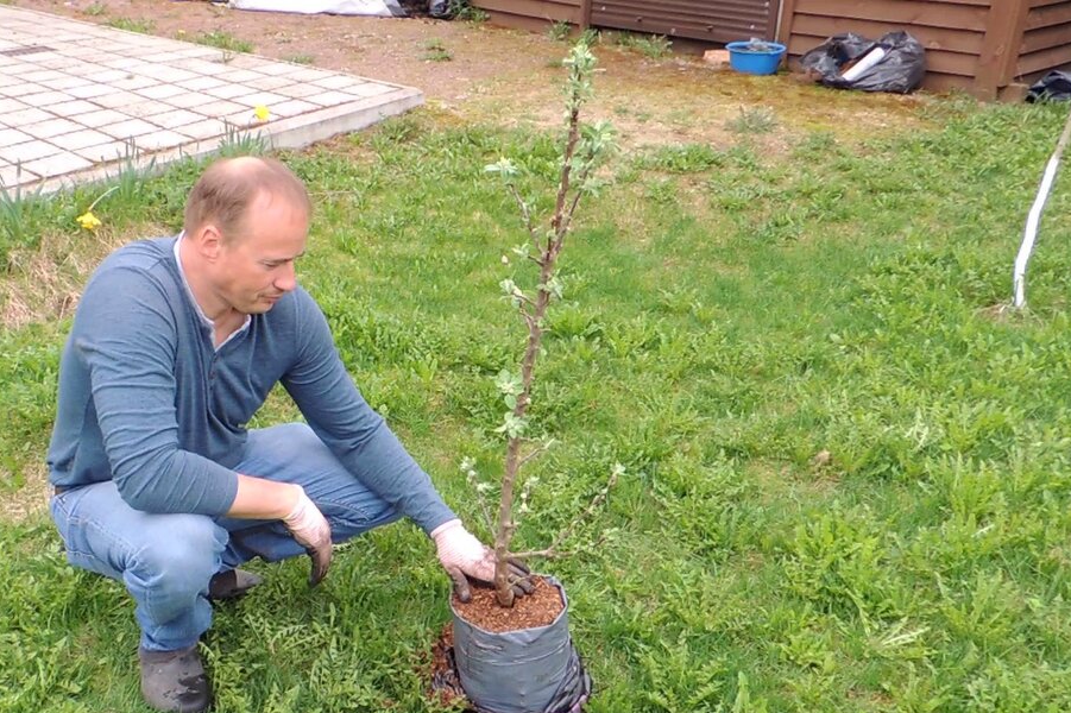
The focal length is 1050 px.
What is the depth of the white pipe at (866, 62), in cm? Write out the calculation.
Opposite edges: (845, 81), (884, 49)
Actual span ≈ 38.5 cm
Span in pixels = √((884 - 845)² + (81 - 49)²) = 50 px
Distance from the camera = focal length · actual span / span in pixels = 1050 · 38.5 / 50 = 808.5 cm
